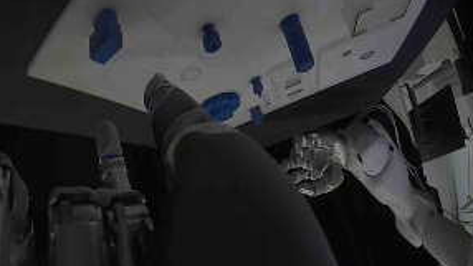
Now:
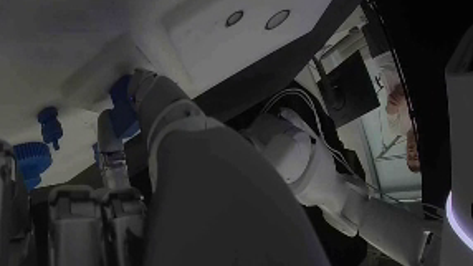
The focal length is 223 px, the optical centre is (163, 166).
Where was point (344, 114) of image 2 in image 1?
[432, 149]
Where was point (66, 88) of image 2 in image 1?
[274, 69]
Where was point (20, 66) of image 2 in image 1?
[269, 55]
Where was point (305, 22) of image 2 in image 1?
[386, 53]
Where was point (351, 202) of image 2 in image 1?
[419, 213]
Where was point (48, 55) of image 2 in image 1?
[279, 54]
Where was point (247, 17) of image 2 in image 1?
[352, 53]
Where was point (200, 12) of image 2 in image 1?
[334, 50]
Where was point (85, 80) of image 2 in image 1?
[284, 68]
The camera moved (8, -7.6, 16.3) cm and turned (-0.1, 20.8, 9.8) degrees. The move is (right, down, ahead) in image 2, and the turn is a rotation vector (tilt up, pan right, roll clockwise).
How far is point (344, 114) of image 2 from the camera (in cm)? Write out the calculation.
In image 1: (432, 149)
Lens distortion: too large to triangulate
Depth by eye ≈ 129.6 cm
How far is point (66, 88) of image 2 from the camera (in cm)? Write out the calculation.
In image 1: (274, 69)
Lens distortion: too large to triangulate
Depth by eye ≈ 12.1 cm
